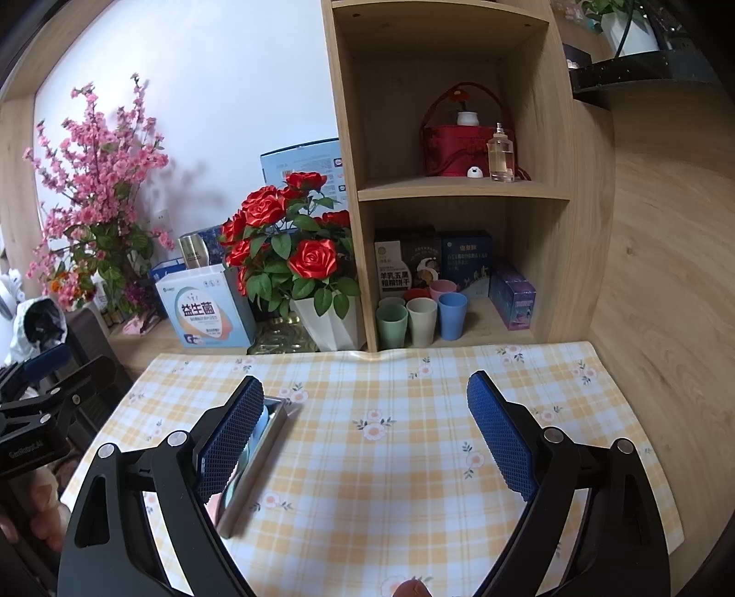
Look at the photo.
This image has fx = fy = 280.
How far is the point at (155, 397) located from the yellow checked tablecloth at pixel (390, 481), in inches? Close to 23.2 in.
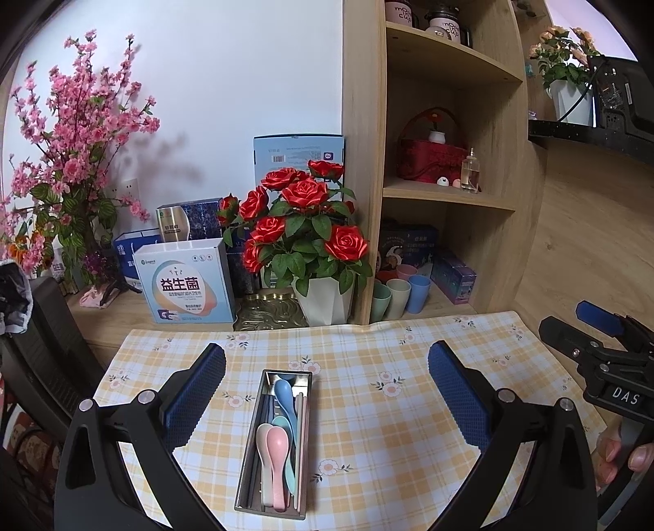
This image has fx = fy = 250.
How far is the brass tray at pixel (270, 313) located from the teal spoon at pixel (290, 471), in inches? Close to 19.3 in.
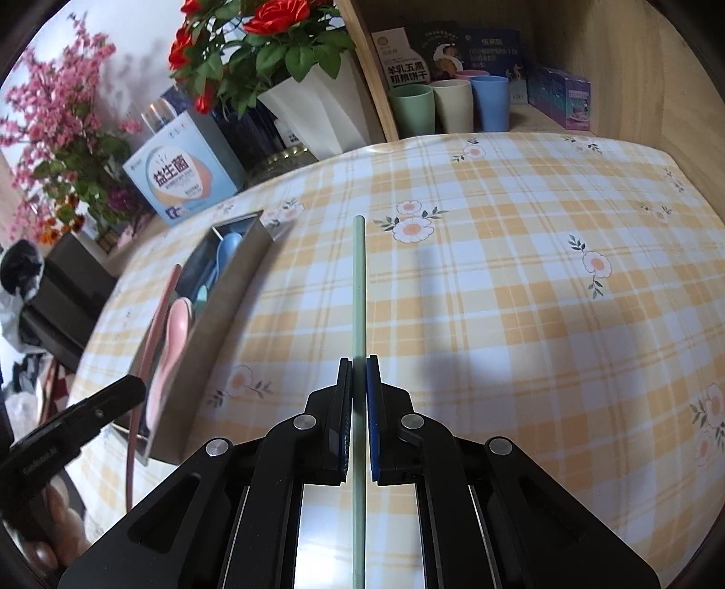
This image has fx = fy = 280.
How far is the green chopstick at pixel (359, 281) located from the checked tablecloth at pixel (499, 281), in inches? Close to 4.5 in.
